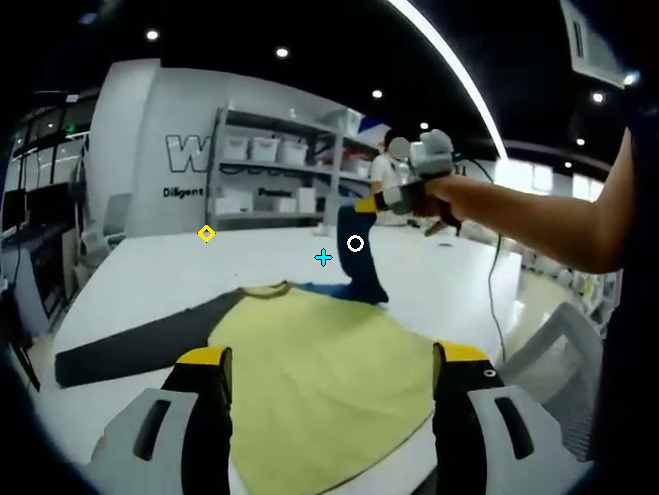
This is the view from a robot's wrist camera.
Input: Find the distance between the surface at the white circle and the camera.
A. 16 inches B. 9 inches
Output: A
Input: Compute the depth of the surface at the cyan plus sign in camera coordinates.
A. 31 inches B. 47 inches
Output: A
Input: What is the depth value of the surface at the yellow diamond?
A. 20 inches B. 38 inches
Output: B
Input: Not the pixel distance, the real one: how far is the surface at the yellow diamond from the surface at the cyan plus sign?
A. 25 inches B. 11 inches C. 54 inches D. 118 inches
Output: A
